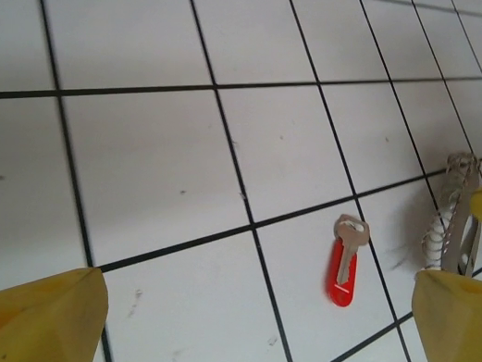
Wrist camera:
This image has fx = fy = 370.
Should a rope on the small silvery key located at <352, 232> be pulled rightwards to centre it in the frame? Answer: No
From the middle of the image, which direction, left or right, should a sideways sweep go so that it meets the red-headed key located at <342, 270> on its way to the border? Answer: Right
